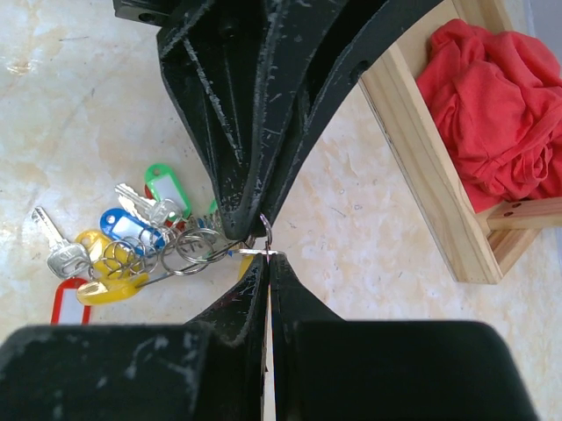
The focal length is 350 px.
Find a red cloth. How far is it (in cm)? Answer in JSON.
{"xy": [490, 87], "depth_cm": 34.8}
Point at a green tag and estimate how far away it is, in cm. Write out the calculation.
Location: (162, 183)
Opposite edges: (156, 199), (180, 184)
Size in the image = √((180 - 156)² + (199 - 184)²) = 28 px
Real size ≈ 2.2 cm
Depth = focal length × real size / size in the image = 350 × 2.2 / 28 = 27.5 cm
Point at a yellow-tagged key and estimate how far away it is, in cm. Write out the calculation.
Location: (94, 240)
Opposite edges: (78, 236), (119, 266)
Size in the image = √((119 - 78)² + (266 - 236)²) = 51 px
Real size ≈ 3.5 cm
Depth = focal length × real size / size in the image = 350 × 3.5 / 51 = 24.0 cm
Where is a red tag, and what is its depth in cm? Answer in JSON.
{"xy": [68, 311], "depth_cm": 23.5}
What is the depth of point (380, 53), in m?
0.113
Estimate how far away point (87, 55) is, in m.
0.257
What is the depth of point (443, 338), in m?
0.033
